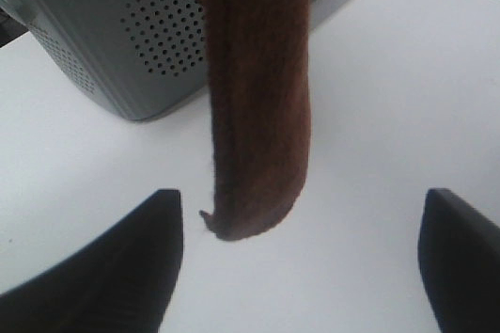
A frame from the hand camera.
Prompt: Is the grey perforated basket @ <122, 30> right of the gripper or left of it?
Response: My answer: left.

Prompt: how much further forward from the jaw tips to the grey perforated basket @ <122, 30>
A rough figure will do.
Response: The grey perforated basket @ <122, 30>: 27 cm.

